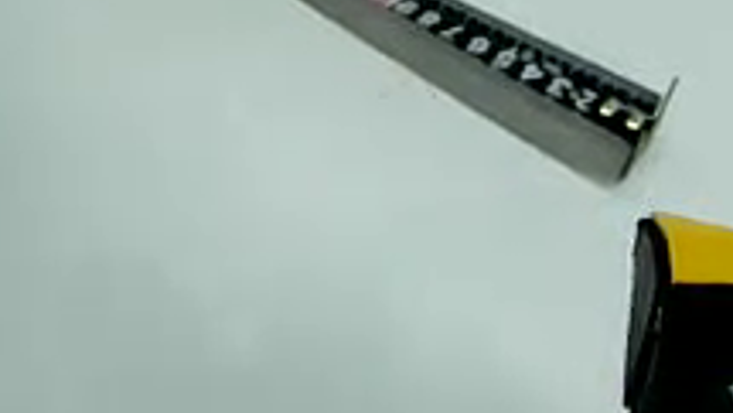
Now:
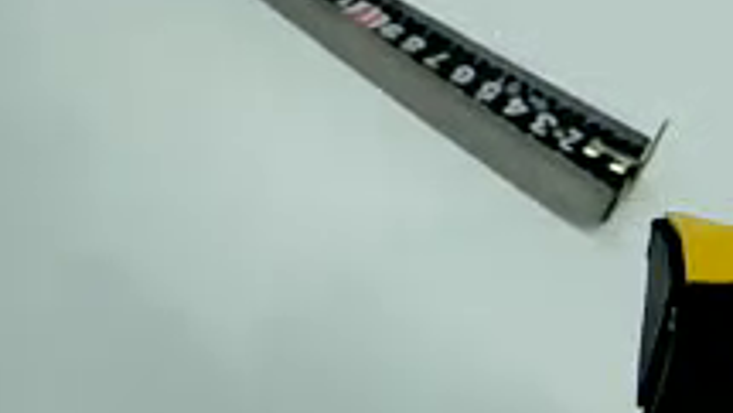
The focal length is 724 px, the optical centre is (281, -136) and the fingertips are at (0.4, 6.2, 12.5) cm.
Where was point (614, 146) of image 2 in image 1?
[629, 104]
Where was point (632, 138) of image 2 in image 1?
[645, 96]
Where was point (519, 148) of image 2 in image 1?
[537, 111]
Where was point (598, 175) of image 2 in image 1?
[615, 132]
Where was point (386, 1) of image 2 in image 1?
out of view
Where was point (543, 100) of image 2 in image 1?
[557, 65]
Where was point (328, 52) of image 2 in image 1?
[344, 30]
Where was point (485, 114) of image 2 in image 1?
[503, 80]
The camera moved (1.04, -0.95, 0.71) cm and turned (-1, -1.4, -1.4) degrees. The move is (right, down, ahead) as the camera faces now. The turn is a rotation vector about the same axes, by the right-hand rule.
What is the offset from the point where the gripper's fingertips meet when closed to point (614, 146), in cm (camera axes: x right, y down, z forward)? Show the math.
In image 1: (629, 104)
Lens distortion: too large to triangulate
Estimated depth ≈ 17.4 cm
Right of the camera ≈ 9.2 cm
Down from the camera ≈ 7.8 cm
From the fingertips = (right, down, depth) − fingertips = (9.2, 7.8, 17.4) − (0.4, 6.2, 12.5) = (8.8, 1.6, 4.9) cm
Is that point where the fingertips would close? no
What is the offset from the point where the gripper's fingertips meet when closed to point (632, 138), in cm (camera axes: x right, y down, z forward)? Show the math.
In image 1: (645, 96)
Lens distortion: too large to triangulate
Estimated depth ≈ 17.5 cm
Right of the camera ≈ 9.8 cm
Down from the camera ≈ 7.6 cm
From the fingertips = (right, down, depth) − fingertips = (9.8, 7.6, 17.5) − (0.4, 6.2, 12.5) = (9.4, 1.4, 5.0) cm
Is that point where the fingertips would close? no
